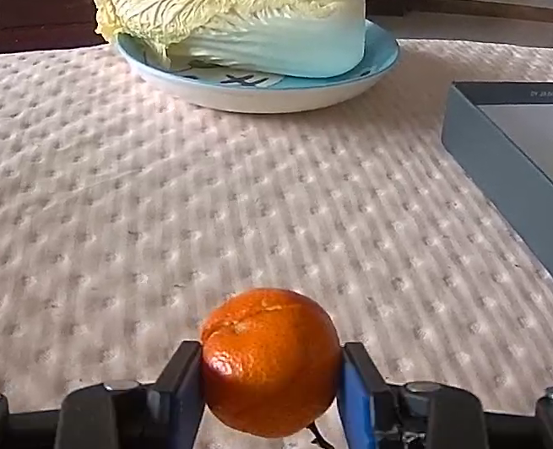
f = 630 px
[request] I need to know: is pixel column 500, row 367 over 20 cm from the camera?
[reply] Yep.
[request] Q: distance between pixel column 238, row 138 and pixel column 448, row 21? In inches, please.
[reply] 86.8 in.
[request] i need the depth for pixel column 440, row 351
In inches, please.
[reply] 9.8 in.
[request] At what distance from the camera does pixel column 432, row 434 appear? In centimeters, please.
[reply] 9.1 cm.
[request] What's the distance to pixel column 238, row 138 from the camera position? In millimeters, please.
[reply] 383 mm.
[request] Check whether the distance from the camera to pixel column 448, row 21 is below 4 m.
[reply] Yep.
